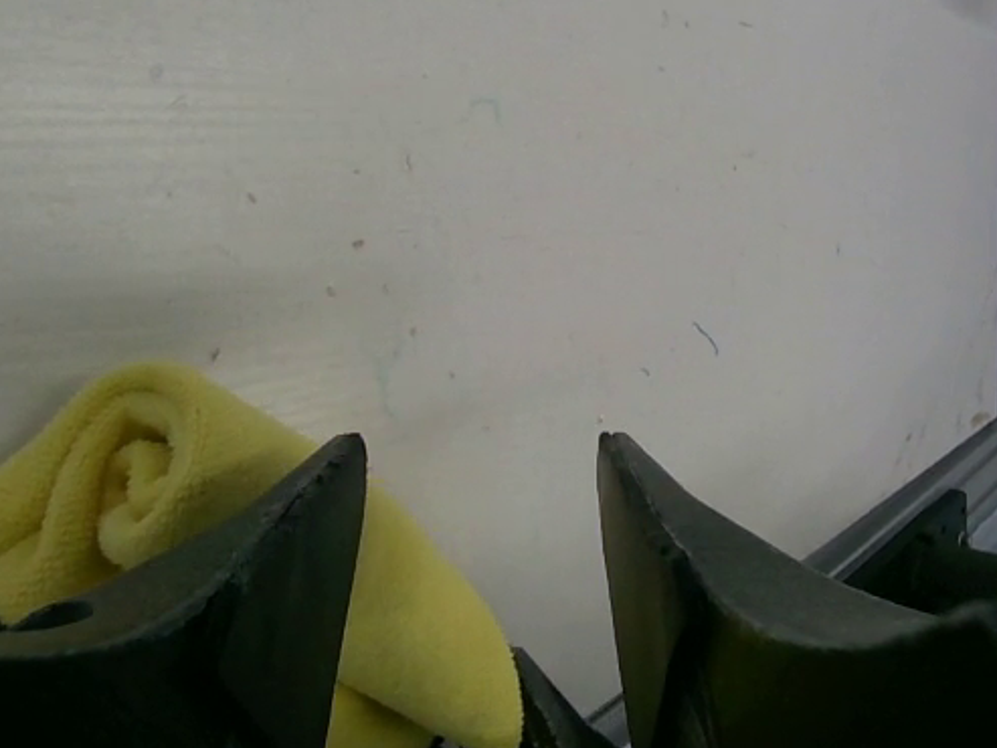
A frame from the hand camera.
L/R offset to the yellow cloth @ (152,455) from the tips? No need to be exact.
7 cm left
